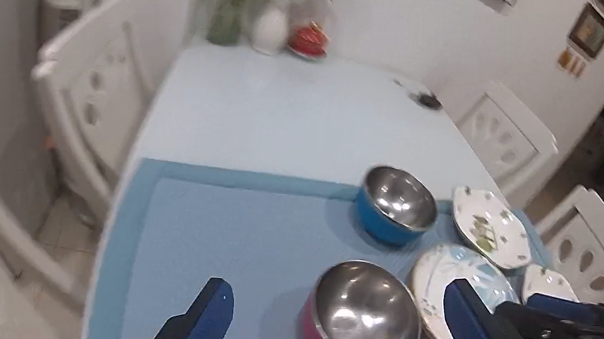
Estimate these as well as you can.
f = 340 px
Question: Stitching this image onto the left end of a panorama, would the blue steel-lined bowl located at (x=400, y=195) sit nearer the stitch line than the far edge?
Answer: yes

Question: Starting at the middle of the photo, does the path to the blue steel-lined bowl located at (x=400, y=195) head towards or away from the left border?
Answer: away from

